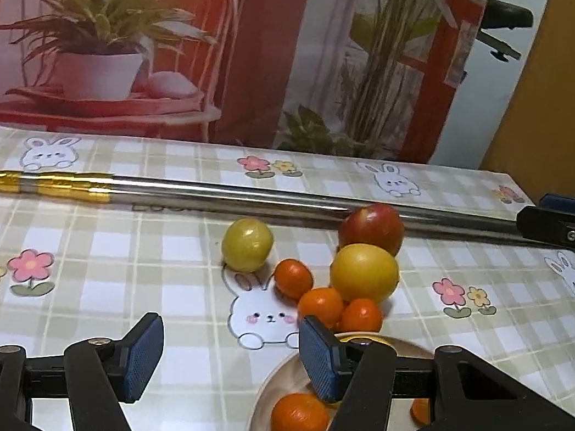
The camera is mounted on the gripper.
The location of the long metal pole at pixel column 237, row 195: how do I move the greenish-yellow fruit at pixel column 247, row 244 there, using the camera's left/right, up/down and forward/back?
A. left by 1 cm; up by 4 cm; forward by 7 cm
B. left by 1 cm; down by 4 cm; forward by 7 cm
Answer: A
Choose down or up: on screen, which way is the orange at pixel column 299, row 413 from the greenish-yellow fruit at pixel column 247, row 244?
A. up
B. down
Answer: B
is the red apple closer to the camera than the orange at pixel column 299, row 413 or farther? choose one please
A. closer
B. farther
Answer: B
